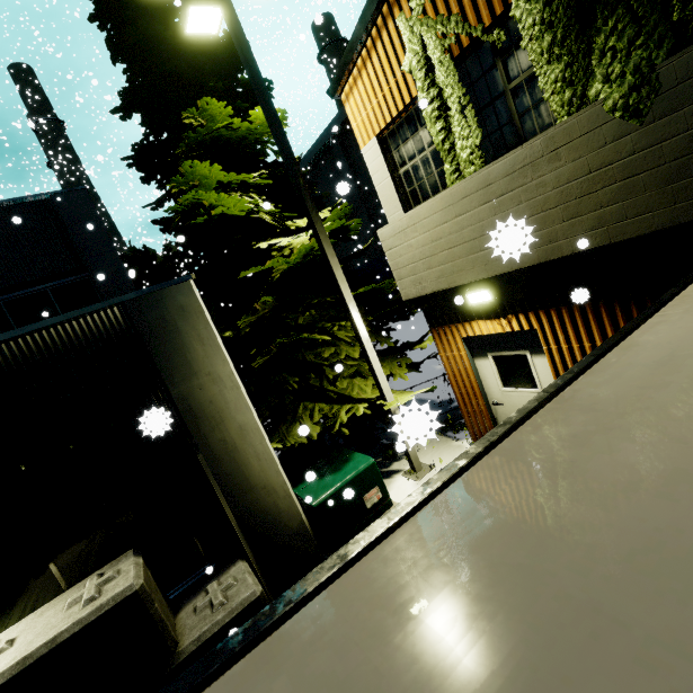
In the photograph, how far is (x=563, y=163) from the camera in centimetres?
425

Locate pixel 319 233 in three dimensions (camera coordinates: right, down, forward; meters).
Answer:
(-0.51, -2.09, 6.66)

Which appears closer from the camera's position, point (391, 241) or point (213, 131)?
point (391, 241)

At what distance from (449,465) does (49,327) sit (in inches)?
207

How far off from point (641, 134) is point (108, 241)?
13.4 m

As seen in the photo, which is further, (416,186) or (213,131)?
(213,131)

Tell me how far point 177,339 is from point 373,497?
13.8 ft

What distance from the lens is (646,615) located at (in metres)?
0.60

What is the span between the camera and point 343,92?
262 inches

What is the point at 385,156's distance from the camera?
21.5ft

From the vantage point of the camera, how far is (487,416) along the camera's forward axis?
723 cm

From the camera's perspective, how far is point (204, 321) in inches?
210

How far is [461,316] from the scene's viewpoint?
6.67 metres

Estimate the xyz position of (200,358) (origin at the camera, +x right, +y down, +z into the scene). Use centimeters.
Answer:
(-215, 18, 527)

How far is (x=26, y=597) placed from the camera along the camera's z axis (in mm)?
4395

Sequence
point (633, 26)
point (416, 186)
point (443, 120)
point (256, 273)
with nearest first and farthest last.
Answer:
1. point (633, 26)
2. point (443, 120)
3. point (416, 186)
4. point (256, 273)

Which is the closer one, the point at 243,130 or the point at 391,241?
the point at 391,241

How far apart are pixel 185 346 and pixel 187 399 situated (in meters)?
0.76

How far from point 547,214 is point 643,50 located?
1.67 metres

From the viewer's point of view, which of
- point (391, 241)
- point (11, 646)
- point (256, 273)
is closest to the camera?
point (11, 646)

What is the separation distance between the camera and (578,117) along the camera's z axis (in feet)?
13.0

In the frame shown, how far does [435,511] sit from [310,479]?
4.62 meters

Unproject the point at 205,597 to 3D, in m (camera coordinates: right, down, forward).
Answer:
(-1.82, 3.24, 4.67)
